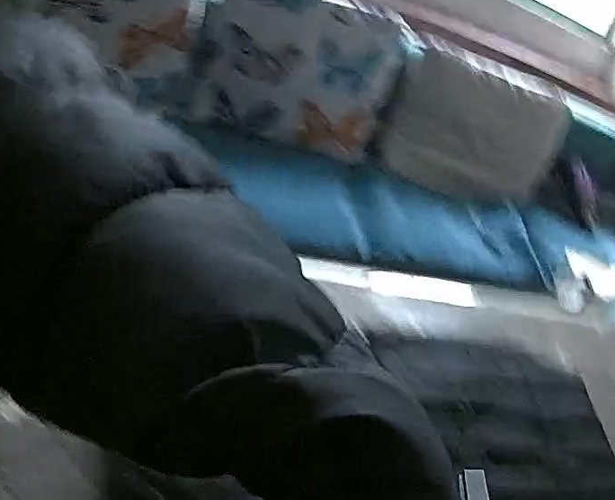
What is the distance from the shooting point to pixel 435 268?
5.398ft

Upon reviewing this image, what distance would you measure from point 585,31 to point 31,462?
3608mm

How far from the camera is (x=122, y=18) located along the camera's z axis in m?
1.761

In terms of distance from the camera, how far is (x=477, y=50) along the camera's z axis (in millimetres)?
2406

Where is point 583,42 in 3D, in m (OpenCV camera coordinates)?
(1.602, -1.343, 2.939)

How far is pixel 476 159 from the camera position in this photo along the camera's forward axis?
2.150 metres

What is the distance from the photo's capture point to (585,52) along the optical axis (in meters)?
2.966

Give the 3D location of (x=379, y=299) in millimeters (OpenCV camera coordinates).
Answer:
(84, 58, 636)

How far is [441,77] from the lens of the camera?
202.9 cm

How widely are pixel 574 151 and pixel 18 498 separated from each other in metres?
2.549

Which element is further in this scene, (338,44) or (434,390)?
(338,44)

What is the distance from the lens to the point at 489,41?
2.548m

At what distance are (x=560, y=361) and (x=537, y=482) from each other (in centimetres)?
25.9

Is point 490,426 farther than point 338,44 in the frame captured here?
No

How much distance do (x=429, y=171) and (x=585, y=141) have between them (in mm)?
850

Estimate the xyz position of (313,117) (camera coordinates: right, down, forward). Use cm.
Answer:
(0.8, -48.9, 201.5)

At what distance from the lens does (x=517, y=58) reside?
2.458 m

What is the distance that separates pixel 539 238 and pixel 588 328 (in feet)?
4.334

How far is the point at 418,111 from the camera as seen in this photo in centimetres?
208.1

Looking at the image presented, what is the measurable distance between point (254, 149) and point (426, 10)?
1431 millimetres
